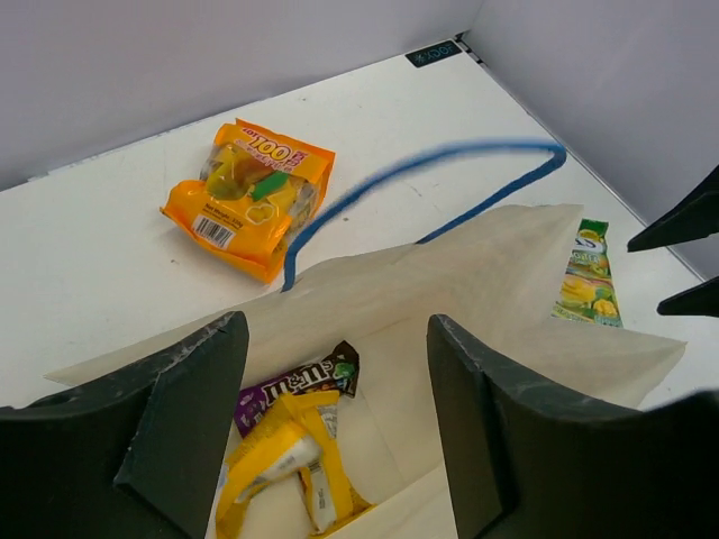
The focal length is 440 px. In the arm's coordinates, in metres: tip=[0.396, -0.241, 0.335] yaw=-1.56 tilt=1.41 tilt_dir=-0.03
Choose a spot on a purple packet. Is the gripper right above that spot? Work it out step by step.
Purple packet: at (294, 385)
Where the gripper would land: (280, 448)
Gap right in the picture ~ 0.011 m
Gap up in the picture ~ 0.062 m
Picture right, in the arm's axes = (cos(yaw), sin(yaw)) = (cos(-1.56), sin(-1.56)) = (0.011, -1.000)
Picture up, in the arm's axes = (-sin(yaw), cos(yaw)) = (1.000, 0.011)
Move = gap right * picture right + gap up * picture up = 0.011 * (0.011, -1.000) + 0.062 * (1.000, 0.011) = (0.062, -0.010) m
Goal = tip + move = (0.396, -0.241) + (0.062, -0.010) = (0.458, -0.251) m
Distance to move = sqrt(0.062**2 + (-0.010)**2) = 0.063 m
Lined up (within 0.02 m)? 0.063 >= 0.02, so no
